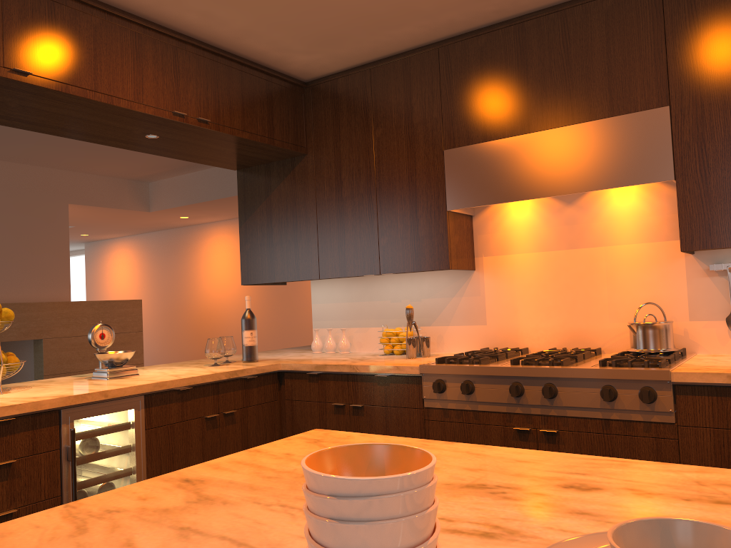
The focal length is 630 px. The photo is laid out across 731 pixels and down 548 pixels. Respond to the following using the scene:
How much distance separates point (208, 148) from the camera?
3.59 meters

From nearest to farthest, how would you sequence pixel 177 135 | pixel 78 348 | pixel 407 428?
pixel 407 428 → pixel 177 135 → pixel 78 348

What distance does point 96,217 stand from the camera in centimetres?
887

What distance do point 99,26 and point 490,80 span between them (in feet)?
5.97

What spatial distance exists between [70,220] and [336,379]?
7.24m

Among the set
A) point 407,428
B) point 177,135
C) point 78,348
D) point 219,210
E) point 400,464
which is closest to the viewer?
point 400,464

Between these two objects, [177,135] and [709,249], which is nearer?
[709,249]

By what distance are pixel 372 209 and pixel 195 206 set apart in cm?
534

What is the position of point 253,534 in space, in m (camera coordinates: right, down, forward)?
(-0.15, 0.36, 0.86)

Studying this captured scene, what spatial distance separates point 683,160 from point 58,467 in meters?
2.81

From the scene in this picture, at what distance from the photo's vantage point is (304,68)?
3669 mm

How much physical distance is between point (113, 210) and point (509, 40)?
262 inches

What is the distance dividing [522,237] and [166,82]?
1.95 metres

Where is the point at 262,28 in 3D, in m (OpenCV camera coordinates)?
(-0.51, -1.21, 3.11)

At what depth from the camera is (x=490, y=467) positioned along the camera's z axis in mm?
1143

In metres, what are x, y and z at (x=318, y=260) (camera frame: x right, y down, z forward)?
(-0.28, -0.08, 3.77)

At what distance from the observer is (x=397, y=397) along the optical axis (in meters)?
3.04

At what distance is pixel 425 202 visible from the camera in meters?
3.36

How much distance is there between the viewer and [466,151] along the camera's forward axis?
3220 mm

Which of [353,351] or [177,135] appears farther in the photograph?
[353,351]

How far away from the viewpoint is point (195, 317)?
10.2m

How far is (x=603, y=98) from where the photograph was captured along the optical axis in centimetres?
284

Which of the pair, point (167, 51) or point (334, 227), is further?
point (334, 227)
